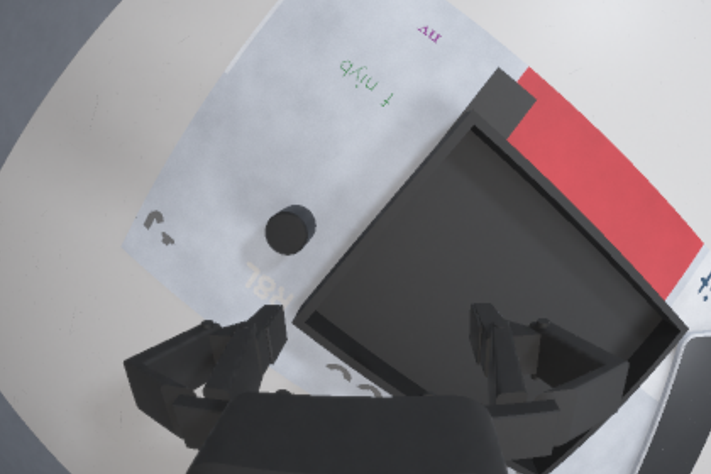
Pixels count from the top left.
the tray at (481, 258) position wrt fingertips:
Right by 0.056 meters / up by 0.002 meters / forward by 0.082 meters
fingertips → the cylinder:
0.077 meters
Image-frame vertical shift to point the fingers at point (395, 178):
Up
measured fingertip distance to the phone:
0.284 meters
point (302, 166) L/R of the jaws:
Left
tool-frame planar end effector move to point (461, 49):
Right by 0.043 meters / up by 0.122 meters
point (302, 166) depth along approach from the jaw tips:
0.084 meters
